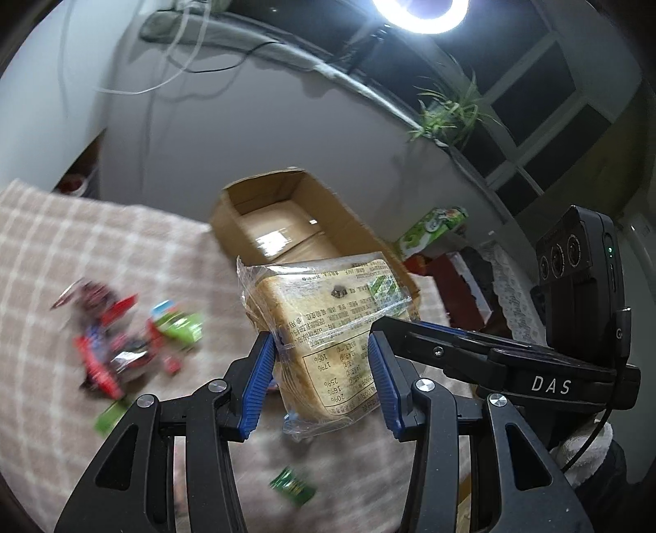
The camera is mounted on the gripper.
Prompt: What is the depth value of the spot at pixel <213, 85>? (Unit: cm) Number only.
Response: 41.7

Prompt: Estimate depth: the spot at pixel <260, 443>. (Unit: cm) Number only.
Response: 18.8

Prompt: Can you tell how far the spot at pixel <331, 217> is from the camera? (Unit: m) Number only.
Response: 0.375

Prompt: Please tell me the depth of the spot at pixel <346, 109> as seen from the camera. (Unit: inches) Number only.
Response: 21.0

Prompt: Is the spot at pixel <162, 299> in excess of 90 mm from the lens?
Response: Yes

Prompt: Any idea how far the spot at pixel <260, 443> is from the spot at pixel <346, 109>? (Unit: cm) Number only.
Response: 66.9

